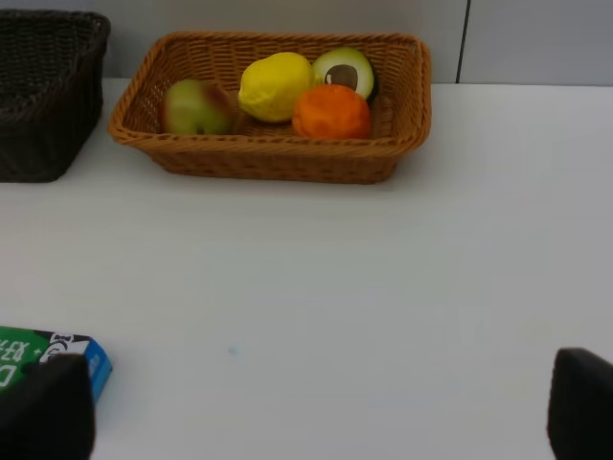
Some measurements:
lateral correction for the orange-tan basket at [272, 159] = 0.033 m to the left
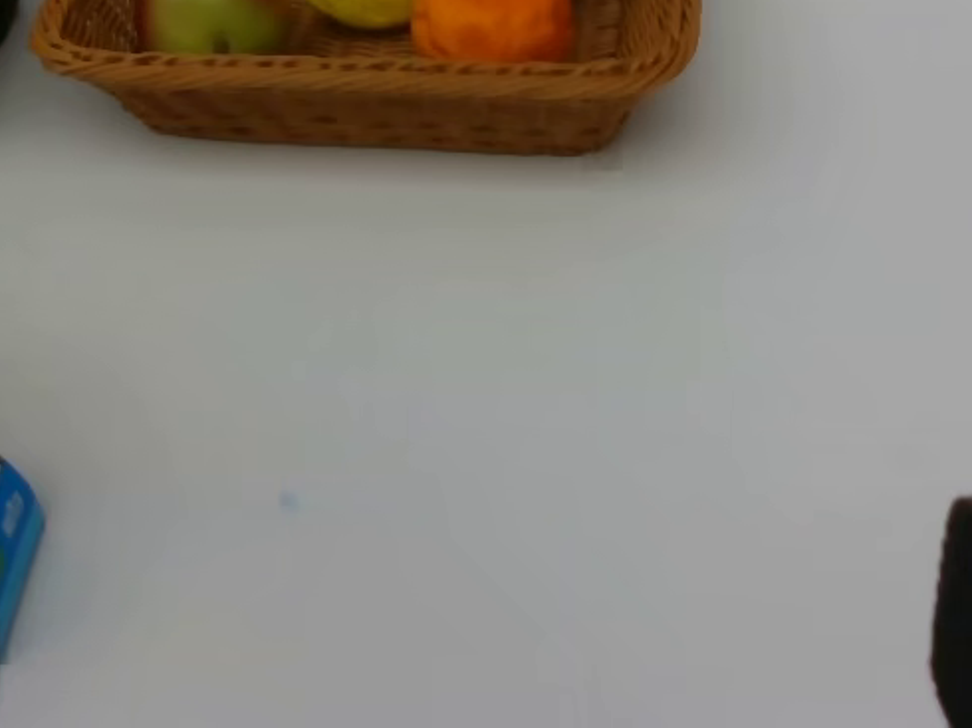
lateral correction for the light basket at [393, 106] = 0.019 m to the left
